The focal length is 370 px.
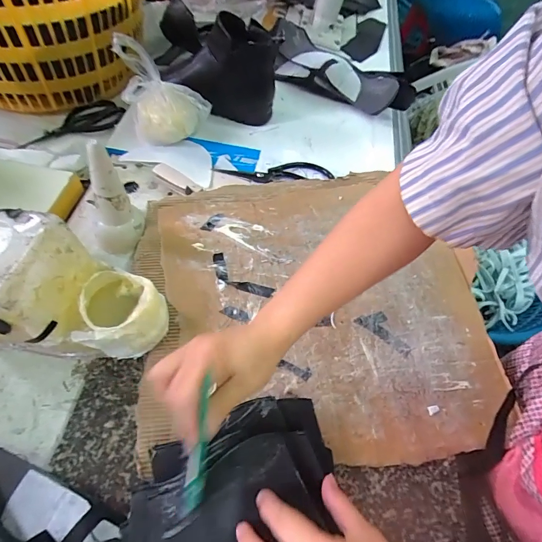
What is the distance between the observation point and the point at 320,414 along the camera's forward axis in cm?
37.7

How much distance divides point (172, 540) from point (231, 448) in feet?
0.25

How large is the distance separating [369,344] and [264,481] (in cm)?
19.2

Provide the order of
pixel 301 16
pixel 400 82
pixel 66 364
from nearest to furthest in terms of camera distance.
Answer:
pixel 66 364, pixel 400 82, pixel 301 16

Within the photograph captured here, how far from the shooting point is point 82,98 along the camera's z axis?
678 millimetres

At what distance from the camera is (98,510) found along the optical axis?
1.006 ft

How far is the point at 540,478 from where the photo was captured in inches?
13.12

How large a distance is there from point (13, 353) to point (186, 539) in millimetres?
274

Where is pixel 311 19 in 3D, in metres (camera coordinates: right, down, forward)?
(0.095, -0.587, 0.859)

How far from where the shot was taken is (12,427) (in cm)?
36.9

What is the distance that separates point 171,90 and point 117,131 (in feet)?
0.40

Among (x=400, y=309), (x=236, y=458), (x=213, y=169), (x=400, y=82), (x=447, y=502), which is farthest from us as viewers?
(x=400, y=82)

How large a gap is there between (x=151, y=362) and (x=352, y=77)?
0.64 m

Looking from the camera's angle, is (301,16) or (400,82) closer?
(400,82)

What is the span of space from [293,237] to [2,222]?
0.32 m

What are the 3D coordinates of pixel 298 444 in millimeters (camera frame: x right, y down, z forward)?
(25, 155, 329)

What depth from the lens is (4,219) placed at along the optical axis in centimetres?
35.6

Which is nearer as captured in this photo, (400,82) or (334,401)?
(334,401)

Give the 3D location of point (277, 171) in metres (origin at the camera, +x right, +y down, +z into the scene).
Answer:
(0.010, -0.158, 0.587)

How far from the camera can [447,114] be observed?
275mm

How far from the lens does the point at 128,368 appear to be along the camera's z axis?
1.279 feet

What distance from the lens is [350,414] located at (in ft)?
1.25

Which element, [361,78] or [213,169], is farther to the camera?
[361,78]
